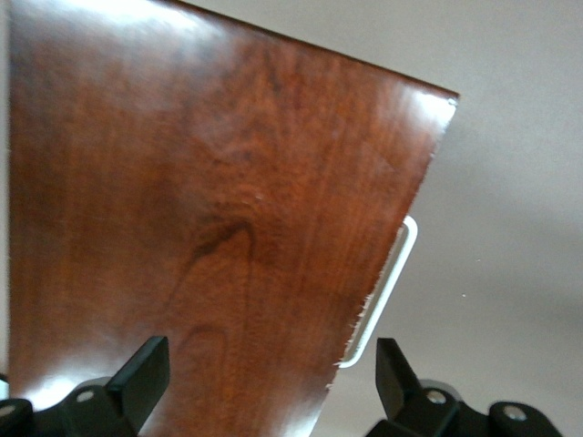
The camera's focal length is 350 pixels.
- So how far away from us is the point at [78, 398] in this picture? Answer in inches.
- 4.1 in
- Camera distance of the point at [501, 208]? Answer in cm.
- 44.6 cm
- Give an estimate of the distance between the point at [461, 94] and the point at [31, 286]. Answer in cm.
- 45.4 cm
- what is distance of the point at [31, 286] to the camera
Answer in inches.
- 10.2 in
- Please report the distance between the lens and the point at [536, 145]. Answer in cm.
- 41.8 cm
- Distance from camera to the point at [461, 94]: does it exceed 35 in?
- Nope
